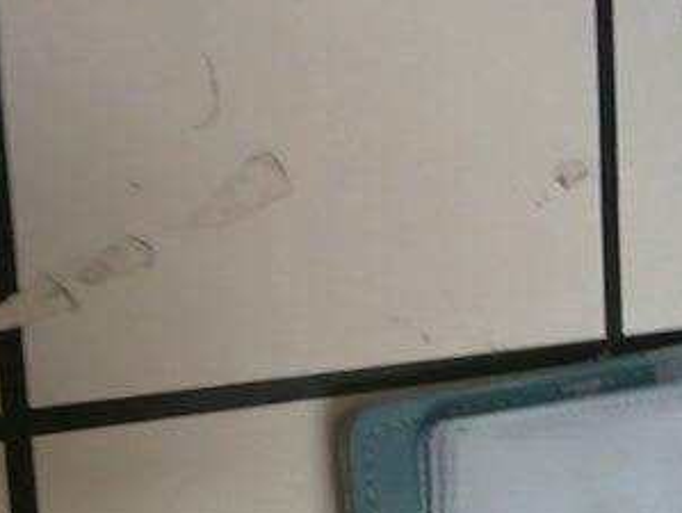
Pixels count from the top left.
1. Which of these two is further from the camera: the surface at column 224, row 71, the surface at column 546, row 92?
the surface at column 546, row 92
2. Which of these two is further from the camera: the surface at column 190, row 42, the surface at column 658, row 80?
the surface at column 658, row 80
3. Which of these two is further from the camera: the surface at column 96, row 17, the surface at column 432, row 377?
the surface at column 432, row 377
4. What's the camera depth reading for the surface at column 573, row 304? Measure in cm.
15.5 cm
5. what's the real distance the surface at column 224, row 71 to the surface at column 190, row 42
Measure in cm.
0.6 cm
